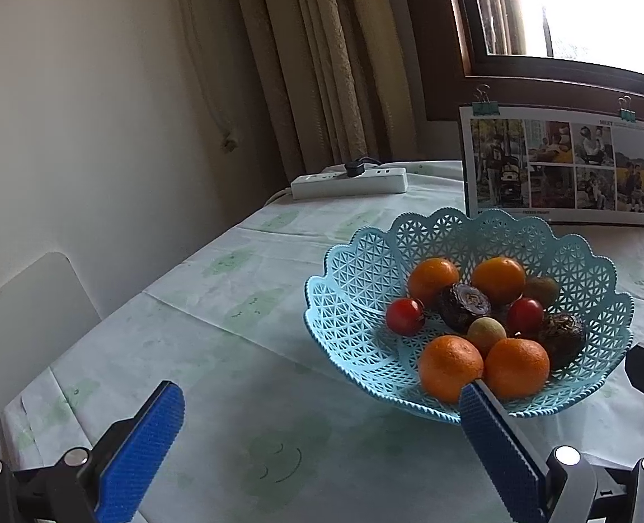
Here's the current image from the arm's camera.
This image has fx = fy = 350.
**What's the distance from my viewpoint to the photo calendar at (560, 169)?
a) 0.488 m b) 0.717 m c) 0.332 m d) 1.054 m**
c

**Depth of the light blue lattice basket at (356, 284) from the viewer?
a) 0.263 m b) 0.132 m**
a

**is the camera less than 1 m away from the white power strip at (349, 181)
a) No b) Yes**
b

